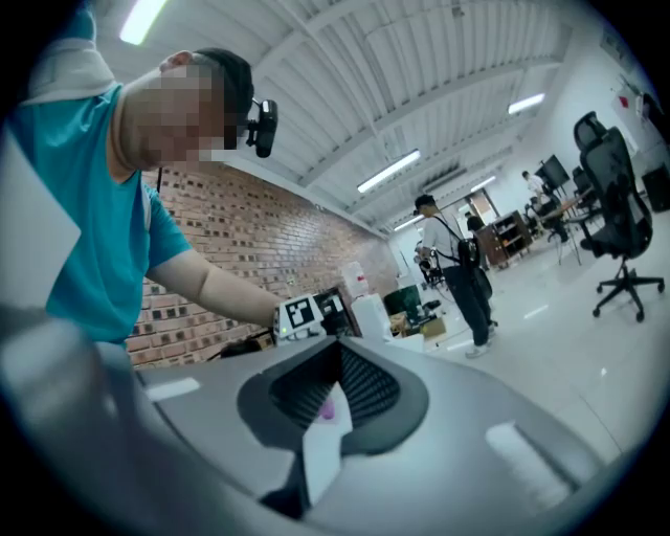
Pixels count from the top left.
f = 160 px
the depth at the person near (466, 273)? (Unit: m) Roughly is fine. ~1.10m.
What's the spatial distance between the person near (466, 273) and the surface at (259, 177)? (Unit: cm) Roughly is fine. ~227cm.
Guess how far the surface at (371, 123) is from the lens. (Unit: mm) ~1572mm.
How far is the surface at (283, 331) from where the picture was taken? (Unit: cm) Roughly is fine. ~27cm.
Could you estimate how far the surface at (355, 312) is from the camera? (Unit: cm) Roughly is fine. ~176cm.
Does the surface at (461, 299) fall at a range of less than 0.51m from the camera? Nope.
